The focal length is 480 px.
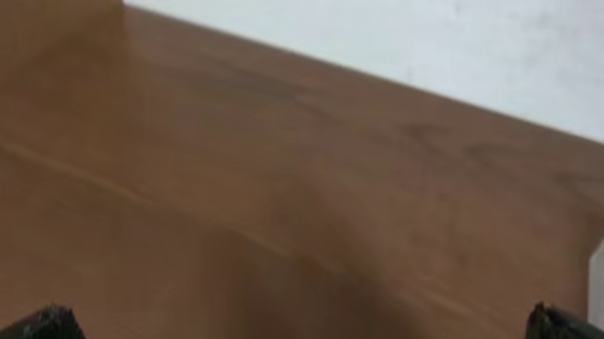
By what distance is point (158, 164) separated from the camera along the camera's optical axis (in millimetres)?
555

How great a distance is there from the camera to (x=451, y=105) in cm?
68.9

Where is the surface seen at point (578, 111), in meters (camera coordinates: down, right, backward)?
(-0.080, 0.376, -0.650)

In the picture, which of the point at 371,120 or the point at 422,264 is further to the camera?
the point at 371,120

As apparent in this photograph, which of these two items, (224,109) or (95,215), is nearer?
(95,215)

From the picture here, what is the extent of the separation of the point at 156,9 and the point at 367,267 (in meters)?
0.556

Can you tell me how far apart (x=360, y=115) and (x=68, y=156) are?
369mm

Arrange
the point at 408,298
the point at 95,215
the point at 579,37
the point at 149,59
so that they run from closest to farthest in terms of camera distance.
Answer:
1. the point at 408,298
2. the point at 95,215
3. the point at 579,37
4. the point at 149,59

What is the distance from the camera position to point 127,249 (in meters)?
0.472

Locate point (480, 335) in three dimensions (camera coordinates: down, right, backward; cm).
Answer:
(15.4, 16.7, -44.7)

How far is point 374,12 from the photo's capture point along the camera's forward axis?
25.73 inches

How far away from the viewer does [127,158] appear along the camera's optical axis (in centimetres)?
55.6

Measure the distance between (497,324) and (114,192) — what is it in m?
0.414

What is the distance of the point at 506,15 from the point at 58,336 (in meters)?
0.633

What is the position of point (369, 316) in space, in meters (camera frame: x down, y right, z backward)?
(0.137, 0.062, -0.450)

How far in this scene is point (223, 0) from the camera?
0.722 m

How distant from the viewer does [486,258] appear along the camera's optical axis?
50.8 cm

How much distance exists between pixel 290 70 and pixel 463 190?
0.305m

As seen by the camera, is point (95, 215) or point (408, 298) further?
point (95, 215)

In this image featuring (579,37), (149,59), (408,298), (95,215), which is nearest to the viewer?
(408,298)

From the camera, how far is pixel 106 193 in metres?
0.518

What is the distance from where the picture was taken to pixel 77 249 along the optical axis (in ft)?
1.530

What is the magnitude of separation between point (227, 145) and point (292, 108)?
0.112 metres
